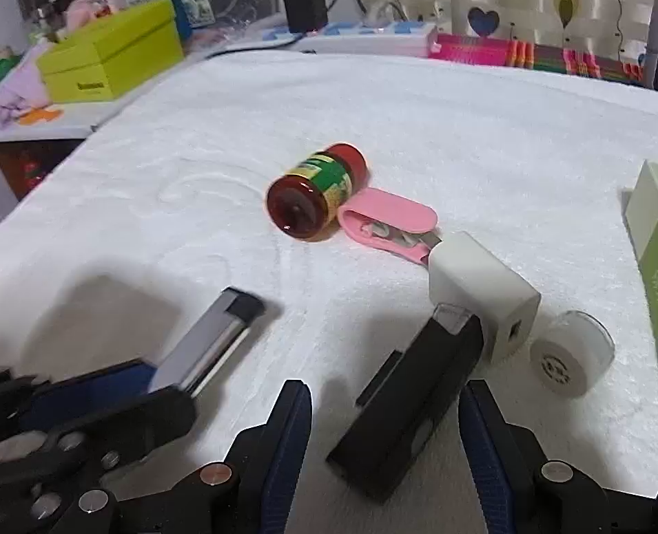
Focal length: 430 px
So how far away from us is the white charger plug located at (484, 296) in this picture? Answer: approx. 13.0 cm
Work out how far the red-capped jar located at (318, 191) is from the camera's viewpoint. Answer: approx. 18.3 cm
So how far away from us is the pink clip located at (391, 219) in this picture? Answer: approx. 17.8 cm
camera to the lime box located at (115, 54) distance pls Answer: approx. 47.8 cm
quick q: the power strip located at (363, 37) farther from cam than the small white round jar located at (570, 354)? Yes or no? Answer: yes
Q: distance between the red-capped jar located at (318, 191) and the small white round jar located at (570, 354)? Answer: approx. 12.1 cm
